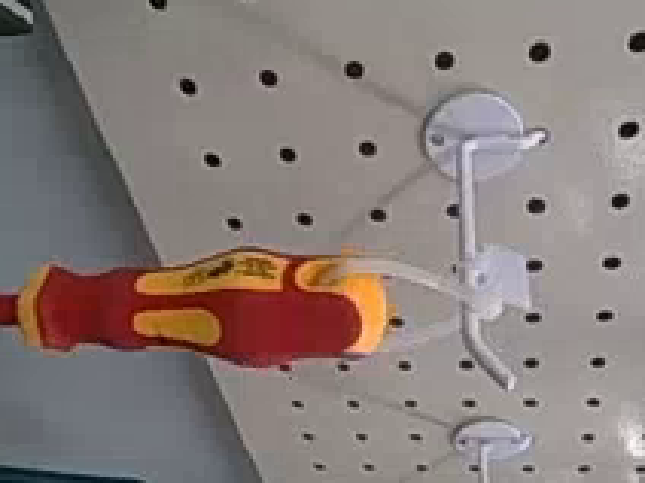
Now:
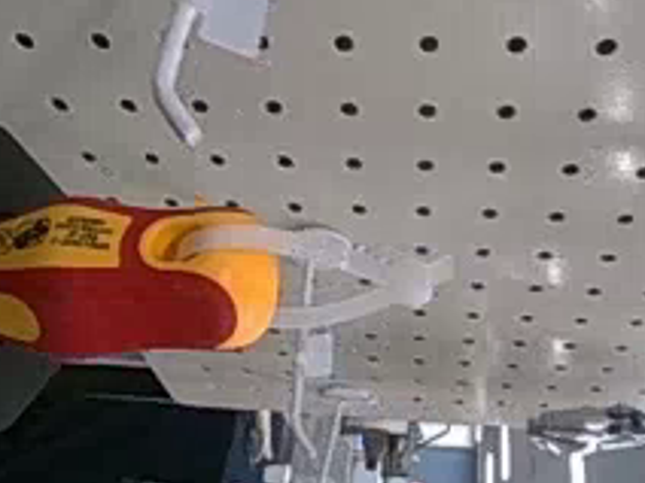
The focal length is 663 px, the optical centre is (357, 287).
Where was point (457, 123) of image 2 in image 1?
[632, 325]
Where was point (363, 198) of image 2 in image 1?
[535, 393]
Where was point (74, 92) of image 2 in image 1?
hidden
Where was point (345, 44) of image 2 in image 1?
[535, 266]
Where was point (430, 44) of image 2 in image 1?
[613, 263]
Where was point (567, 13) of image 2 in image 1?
out of view
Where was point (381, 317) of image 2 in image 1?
out of view
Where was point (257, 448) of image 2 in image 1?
out of view
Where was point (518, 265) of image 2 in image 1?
out of view
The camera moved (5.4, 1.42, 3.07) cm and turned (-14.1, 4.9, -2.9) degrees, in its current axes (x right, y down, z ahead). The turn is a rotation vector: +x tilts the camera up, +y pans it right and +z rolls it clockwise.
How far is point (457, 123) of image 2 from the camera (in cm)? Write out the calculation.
Same point in image 1: (632, 325)
Lens distortion: small
With the camera's turn undone = (632, 325) rotated by (14.1, -4.9, 2.9) degrees = (573, 174)
Disparity in x = 573 − 457 = 116 px
Pixels from centre = 573 − 357 = 216 px
Depth = (focal length × move right − pixels from centre × move ahead) / disparity = (663 × 5.4 − 216 × 3.07) / 116 = (3580.2 − 663.12) / 116 = 2917.08 / 116 = 25.1 cm
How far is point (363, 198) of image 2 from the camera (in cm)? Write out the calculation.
Same point in image 1: (535, 393)
Lens distortion: small
With the camera's turn undone = (535, 393) rotated by (14.1, -4.9, 2.9) degrees = (472, 236)
Disparity in x = 472 − 363 = 109 px
Pixels from centre = 472 − 357 = 115 px
Depth = (focal length × move right − pixels from centre × move ahead) / disparity = (663 × 5.4 − 115 × 3.07) / 109 = (3580.2 − 353.05) / 109 = 3227.15 / 109 = 29.6 cm
